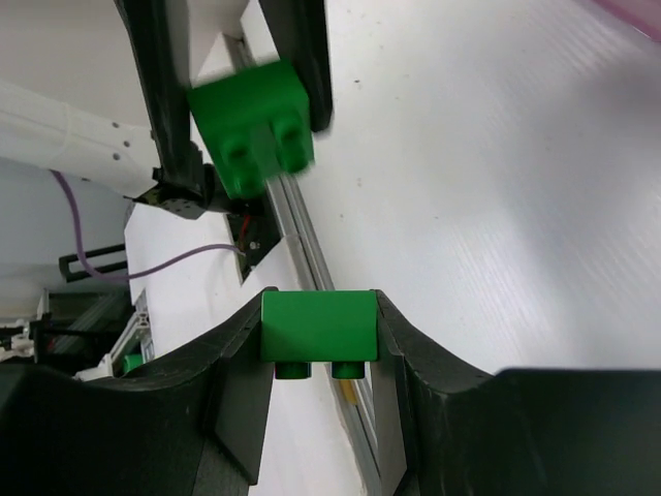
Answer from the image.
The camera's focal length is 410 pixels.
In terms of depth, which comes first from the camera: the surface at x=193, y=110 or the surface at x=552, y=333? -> The nearer one is the surface at x=193, y=110.
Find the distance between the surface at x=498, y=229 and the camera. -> About 29.6 centimetres.
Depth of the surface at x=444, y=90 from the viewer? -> The camera is 33.6 centimetres from the surface at x=444, y=90.
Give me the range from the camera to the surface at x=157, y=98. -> The depth is 9.9 centimetres.
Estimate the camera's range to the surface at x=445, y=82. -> Around 33.7 centimetres.
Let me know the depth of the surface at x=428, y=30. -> I'd say 35.3 centimetres.
